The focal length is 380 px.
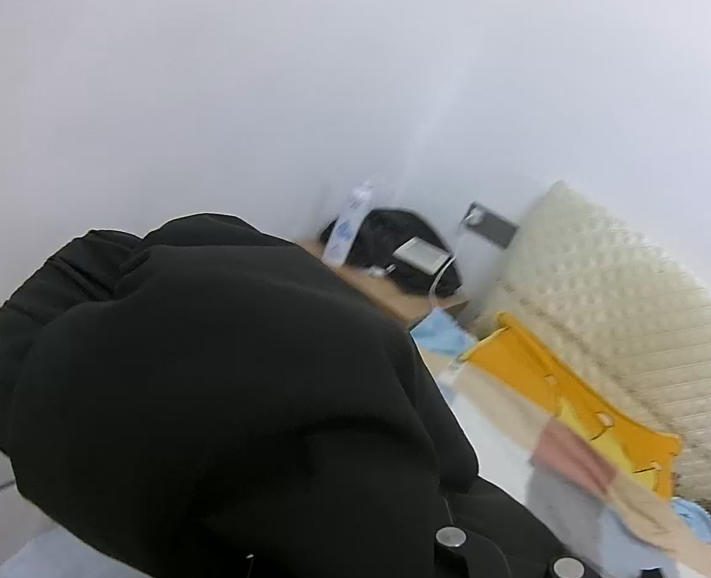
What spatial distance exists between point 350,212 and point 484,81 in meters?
0.71

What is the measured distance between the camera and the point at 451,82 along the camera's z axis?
3.801 ft

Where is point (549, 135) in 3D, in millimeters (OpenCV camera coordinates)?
(584, -510, 1019)

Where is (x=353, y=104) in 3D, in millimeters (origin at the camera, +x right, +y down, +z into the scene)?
(-12, -495, 932)

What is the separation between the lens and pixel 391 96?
101.3 cm

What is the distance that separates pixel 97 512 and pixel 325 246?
1.03 meters

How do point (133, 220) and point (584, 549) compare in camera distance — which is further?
point (133, 220)

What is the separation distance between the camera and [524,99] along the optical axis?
1.05 meters

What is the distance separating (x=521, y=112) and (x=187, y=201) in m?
1.01

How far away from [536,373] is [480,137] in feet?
2.61

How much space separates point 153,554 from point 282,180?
3.022 ft

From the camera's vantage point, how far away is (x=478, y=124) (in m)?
1.15

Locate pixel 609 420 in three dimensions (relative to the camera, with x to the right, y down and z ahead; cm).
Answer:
(59.7, 28.3, 71.1)

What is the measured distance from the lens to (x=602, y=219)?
880 mm

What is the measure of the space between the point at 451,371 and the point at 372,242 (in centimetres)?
49.0

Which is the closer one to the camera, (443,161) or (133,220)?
(133,220)

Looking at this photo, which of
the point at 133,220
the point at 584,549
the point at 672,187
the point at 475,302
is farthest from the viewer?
the point at 475,302

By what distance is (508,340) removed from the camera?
86.2cm

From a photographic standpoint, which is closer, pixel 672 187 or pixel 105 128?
pixel 105 128

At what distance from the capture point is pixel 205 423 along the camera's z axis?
60 millimetres

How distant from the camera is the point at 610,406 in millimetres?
769

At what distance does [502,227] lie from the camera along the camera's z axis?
1140 millimetres

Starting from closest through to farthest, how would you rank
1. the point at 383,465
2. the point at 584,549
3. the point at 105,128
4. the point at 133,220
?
the point at 383,465 → the point at 584,549 → the point at 105,128 → the point at 133,220
